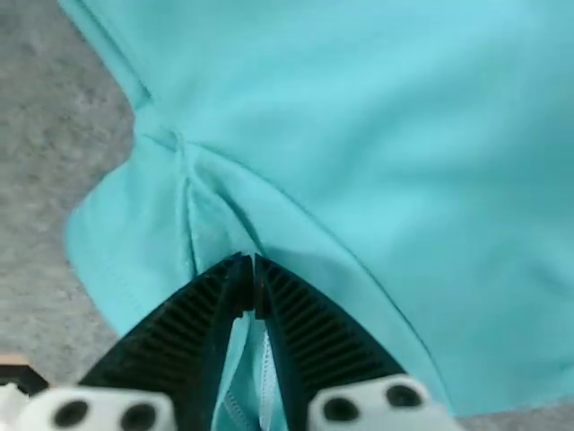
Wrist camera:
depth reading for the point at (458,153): 11.7 cm
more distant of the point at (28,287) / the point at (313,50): The point at (28,287)
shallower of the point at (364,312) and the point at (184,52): The point at (184,52)
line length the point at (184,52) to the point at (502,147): 9.2 cm
